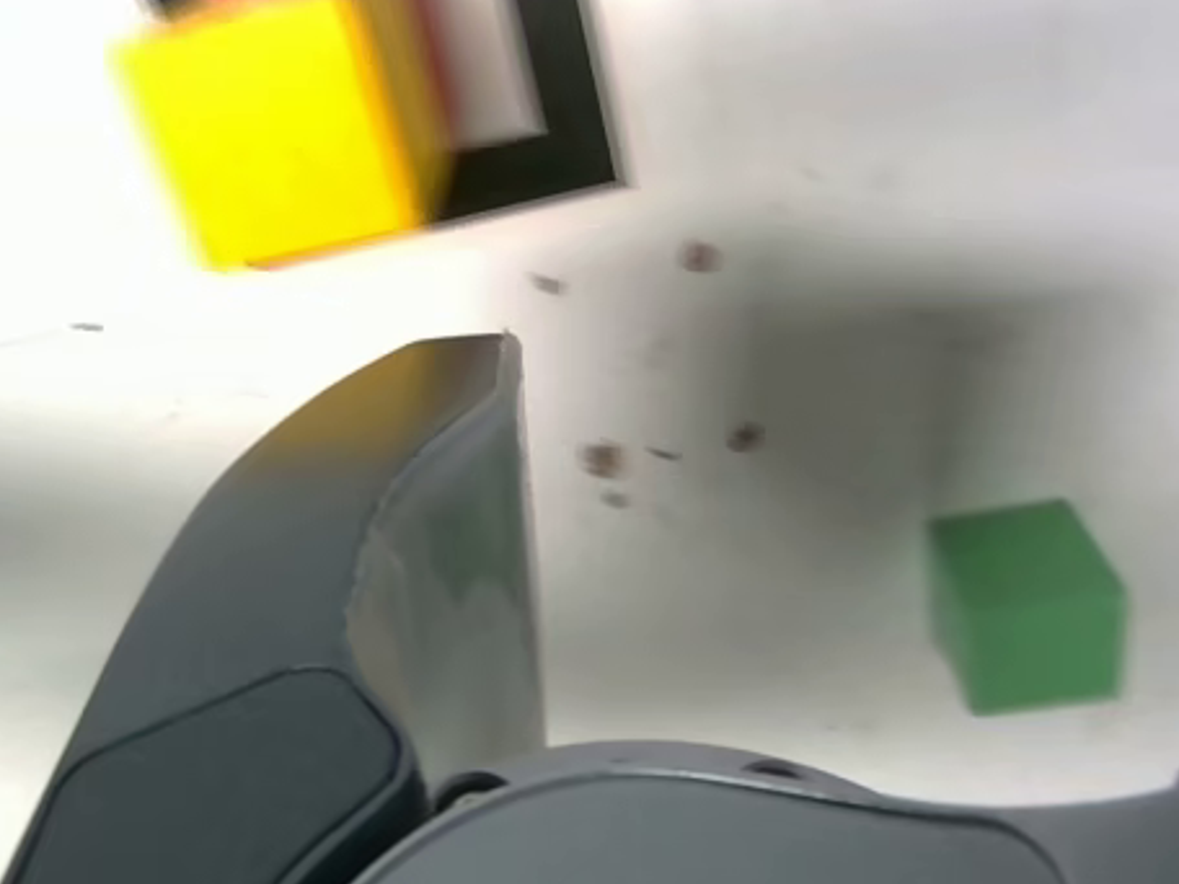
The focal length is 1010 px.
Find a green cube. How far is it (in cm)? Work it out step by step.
Pixel: (1025, 590)
Edge pixels: (1017, 508), (1042, 703)
Size in pixels = sqrt((1042 - 1017)**2 + (703 - 508)**2) = 197 px
Physical size ~ 5.3 cm
Depth = focal length * physical size / size in pixels = 1010 * 5.3 / 197 = 27.2 cm
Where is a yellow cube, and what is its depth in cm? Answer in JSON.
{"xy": [296, 127], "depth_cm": 15.8}
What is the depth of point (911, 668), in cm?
32.0
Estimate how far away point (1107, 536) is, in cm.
28.8
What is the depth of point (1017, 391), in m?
0.266
